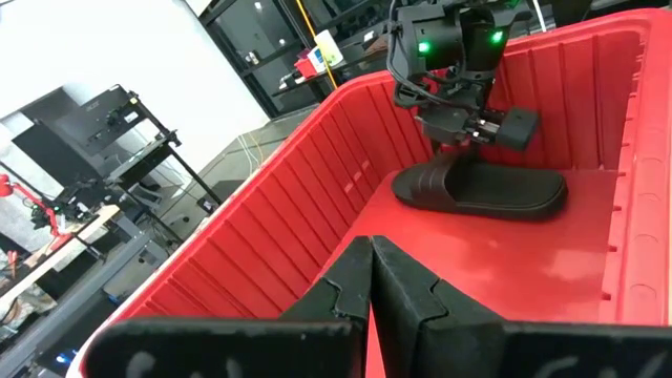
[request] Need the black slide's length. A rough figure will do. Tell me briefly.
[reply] close to 26 centimeters
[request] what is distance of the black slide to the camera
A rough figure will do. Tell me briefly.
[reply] Close to 51 centimeters.
